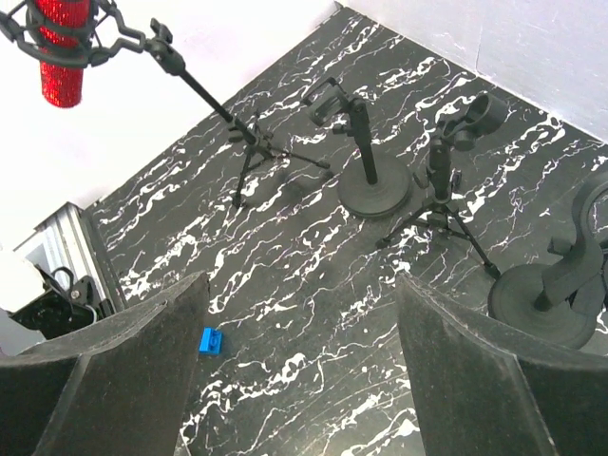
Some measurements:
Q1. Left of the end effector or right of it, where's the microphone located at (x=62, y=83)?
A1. Left

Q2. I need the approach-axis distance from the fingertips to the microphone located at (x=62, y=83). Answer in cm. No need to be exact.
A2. Approx. 28 cm

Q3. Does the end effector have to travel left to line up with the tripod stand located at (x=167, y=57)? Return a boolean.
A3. True

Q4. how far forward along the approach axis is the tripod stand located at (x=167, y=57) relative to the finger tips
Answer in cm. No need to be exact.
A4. Approx. 29 cm

